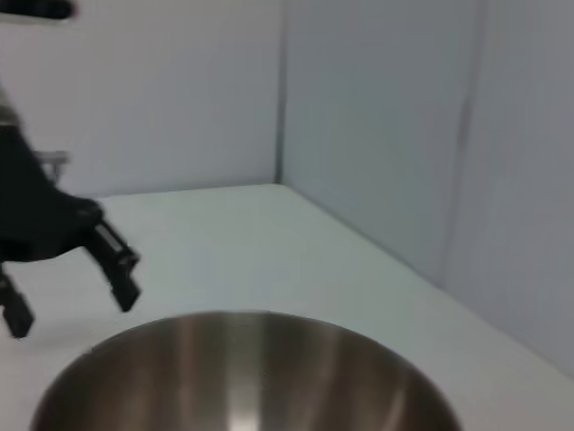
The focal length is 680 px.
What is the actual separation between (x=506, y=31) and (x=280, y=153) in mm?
502

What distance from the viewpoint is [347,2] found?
0.803 meters

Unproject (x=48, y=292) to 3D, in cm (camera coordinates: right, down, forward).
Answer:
(-23.1, 7.5, 65.6)

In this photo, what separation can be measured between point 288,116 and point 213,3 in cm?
19.1

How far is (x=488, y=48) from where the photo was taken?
2.000 ft

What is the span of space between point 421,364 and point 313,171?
0.426m

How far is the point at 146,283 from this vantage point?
686 mm

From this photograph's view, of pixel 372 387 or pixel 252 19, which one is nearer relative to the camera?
pixel 372 387

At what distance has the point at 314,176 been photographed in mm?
954

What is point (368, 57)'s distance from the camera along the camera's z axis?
78.4cm

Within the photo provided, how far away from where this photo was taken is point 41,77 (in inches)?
33.46

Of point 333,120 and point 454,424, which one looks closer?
point 454,424

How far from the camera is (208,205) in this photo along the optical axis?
3.028 feet

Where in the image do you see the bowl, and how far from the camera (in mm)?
(250, 390), 469 mm

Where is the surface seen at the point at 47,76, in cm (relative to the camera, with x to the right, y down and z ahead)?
(-29.9, -17.3, 85.3)

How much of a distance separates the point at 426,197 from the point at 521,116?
0.531ft

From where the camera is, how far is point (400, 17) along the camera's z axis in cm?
71.8

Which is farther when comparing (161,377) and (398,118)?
(398,118)
